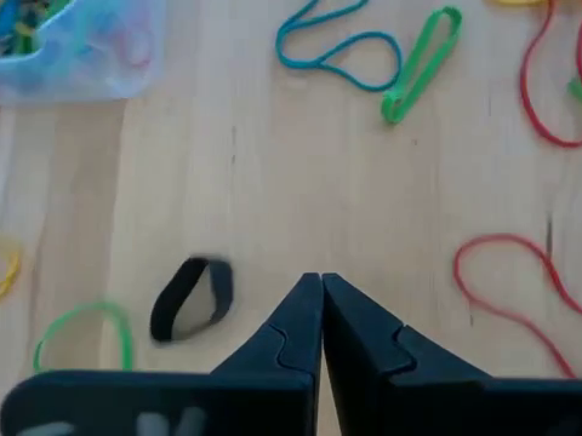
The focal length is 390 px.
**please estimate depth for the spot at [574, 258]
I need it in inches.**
7.7 inches

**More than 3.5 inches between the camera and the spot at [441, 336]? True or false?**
true

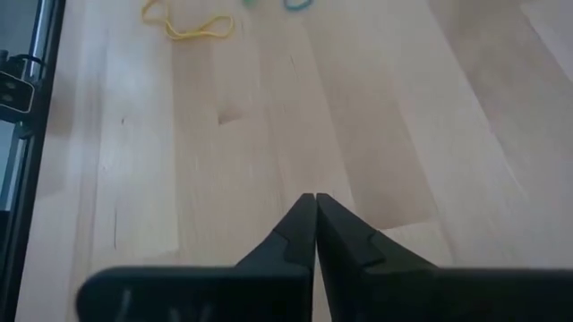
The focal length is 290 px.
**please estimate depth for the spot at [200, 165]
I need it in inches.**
9.7 inches

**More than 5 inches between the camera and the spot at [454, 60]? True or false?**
true

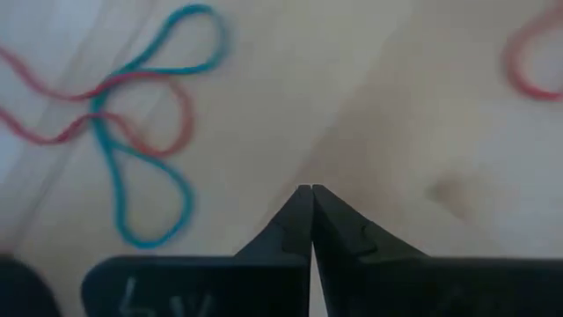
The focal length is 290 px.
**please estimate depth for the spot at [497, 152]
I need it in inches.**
4.3 inches

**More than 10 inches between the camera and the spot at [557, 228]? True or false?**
false

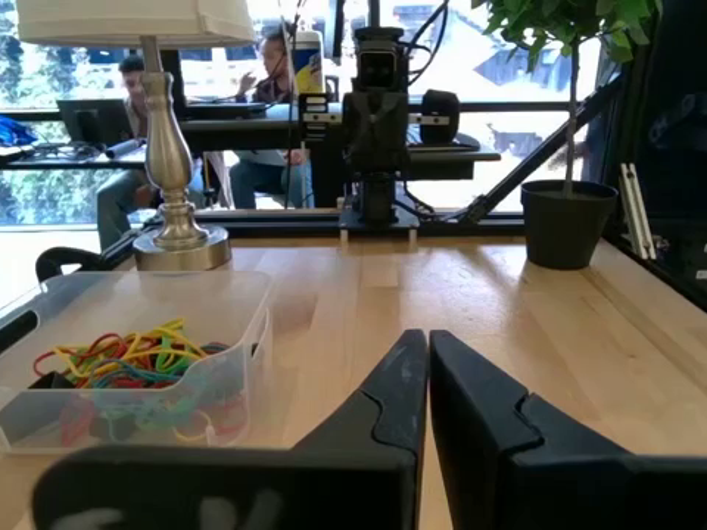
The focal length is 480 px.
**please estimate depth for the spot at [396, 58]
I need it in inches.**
21.9 inches

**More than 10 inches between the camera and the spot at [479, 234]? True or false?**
true

